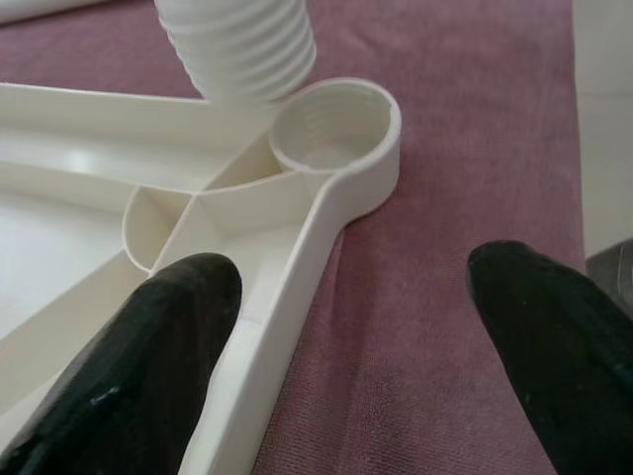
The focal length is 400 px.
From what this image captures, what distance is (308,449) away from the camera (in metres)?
0.165

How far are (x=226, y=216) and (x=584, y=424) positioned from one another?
0.585 ft

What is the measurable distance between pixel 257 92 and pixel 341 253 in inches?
3.58

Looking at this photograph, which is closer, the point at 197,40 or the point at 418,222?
the point at 197,40

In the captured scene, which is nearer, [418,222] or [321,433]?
[321,433]

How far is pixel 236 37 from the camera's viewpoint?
0.170 metres

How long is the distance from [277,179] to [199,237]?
0.169 feet

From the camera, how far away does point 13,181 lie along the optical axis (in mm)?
287

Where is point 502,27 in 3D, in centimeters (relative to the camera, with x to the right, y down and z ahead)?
(12.9, -15.1, 28.2)

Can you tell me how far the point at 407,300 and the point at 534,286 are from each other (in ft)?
0.389

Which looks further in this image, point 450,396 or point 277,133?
point 277,133

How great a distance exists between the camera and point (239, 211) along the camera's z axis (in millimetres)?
208

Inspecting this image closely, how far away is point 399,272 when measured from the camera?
0.656 ft

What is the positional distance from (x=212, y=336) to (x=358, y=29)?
0.308 m

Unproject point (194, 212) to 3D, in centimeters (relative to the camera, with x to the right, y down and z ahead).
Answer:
(-6.6, -1.4, 20.8)

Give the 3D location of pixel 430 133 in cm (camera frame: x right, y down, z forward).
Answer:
(6.7, -6.5, 24.5)

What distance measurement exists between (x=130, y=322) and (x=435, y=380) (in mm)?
140

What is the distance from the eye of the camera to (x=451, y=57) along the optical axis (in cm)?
27.9

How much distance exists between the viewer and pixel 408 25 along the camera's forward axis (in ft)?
1.013

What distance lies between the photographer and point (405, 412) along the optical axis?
0.165 meters

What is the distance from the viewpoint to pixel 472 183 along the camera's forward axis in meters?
0.219
